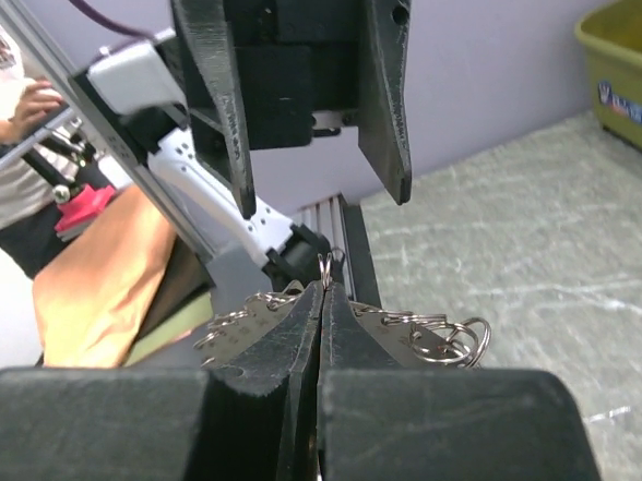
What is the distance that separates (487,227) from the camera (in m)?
0.635

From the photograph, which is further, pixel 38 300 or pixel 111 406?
pixel 38 300

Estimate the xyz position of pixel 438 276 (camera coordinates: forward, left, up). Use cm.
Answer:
(60.7, -16.8, -5.1)

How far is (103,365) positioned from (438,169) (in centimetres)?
68.3

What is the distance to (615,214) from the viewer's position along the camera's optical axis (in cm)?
55.1

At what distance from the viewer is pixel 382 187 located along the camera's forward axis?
0.856 metres

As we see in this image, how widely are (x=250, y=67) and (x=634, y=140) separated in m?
0.631

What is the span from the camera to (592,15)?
0.627 metres

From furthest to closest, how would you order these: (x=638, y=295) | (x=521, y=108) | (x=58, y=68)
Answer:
(x=521, y=108), (x=58, y=68), (x=638, y=295)

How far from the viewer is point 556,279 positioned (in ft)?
1.700

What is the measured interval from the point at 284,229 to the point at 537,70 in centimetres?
53.8

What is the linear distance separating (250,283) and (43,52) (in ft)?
1.572

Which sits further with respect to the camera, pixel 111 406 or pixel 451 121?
pixel 451 121

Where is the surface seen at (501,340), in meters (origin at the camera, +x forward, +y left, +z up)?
(0.492, -0.212, -0.118)

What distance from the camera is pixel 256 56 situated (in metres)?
0.199

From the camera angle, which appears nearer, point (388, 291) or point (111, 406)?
point (111, 406)

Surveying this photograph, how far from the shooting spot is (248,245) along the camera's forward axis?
0.548 metres

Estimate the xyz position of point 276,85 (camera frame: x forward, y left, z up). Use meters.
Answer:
(0.207, 0.021, 0.075)

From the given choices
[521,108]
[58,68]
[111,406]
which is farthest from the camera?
[521,108]

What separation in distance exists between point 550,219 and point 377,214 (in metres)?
0.291

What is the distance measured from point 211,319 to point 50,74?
0.460 m

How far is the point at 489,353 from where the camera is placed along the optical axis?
0.486m

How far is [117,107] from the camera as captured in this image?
0.462 meters
